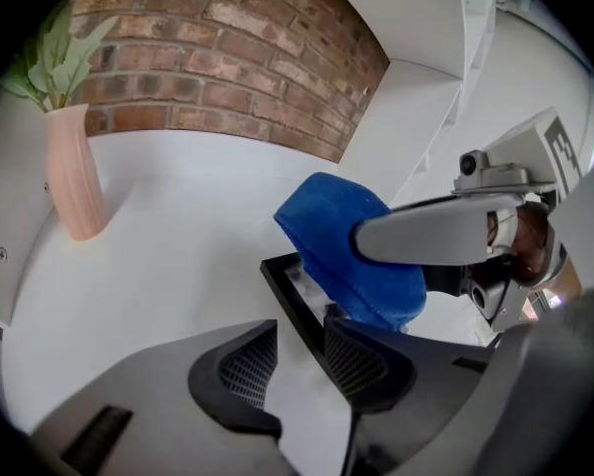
point column 296, row 108 range from camera (mm): 344
the folded blue cloth near column 351, row 248 vs point column 228, row 275 closest: folded blue cloth near column 351, row 248
farther of point column 412, row 139 and point column 314, row 374: point column 412, row 139
point column 402, row 307 distance from lens (mm): 85
point column 174, row 150 depth (from camera) (mm): 198
point column 186, row 139 z distance from camera (mm): 201
